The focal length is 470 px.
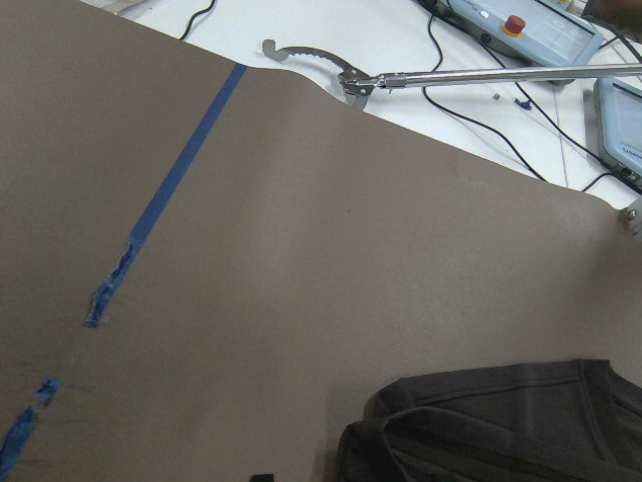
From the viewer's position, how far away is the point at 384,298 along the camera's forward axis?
1.020ft

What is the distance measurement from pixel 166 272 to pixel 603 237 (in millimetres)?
360

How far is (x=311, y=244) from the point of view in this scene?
0.320 meters

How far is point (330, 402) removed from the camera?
262mm

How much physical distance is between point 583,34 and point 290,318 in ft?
2.679

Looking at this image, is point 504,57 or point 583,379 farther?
point 504,57

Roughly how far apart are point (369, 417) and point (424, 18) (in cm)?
69.2

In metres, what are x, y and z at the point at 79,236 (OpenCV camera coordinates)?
(-0.142, -0.003, 0.277)

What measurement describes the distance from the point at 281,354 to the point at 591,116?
686 millimetres

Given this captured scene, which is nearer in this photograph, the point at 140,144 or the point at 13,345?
the point at 13,345

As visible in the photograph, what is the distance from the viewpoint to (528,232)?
386mm

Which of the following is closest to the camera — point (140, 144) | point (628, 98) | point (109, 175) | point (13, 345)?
point (13, 345)

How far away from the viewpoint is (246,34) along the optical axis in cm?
60.9

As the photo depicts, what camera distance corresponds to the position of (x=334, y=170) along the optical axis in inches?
14.38

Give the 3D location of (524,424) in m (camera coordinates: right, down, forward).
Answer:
(0.124, 0.112, 0.286)

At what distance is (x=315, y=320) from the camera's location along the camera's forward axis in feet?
0.945

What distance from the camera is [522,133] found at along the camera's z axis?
653 mm

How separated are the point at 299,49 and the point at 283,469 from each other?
50.5 cm

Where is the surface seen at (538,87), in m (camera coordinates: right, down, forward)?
(0.338, -0.239, 0.735)

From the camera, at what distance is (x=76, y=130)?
319 mm

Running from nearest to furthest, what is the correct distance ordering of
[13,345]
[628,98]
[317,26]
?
[13,345] → [317,26] → [628,98]

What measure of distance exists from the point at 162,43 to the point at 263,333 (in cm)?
26.9

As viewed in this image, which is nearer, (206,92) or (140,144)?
(140,144)
